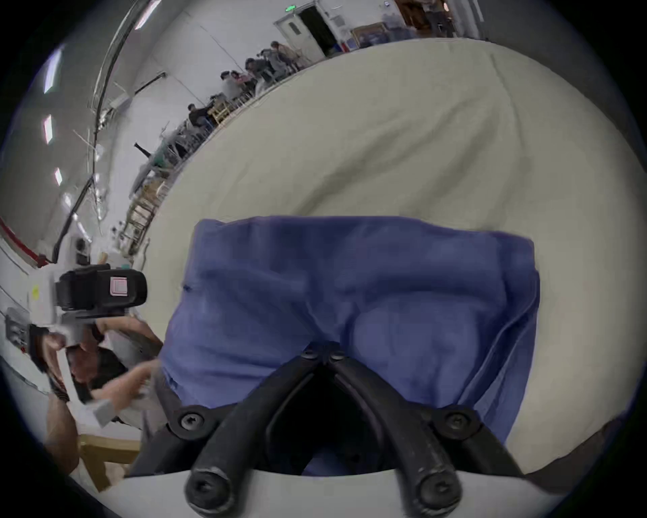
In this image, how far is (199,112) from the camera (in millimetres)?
3523

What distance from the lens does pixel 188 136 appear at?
4441 mm

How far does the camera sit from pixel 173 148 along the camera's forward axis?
4.896 m

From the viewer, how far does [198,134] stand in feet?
14.273
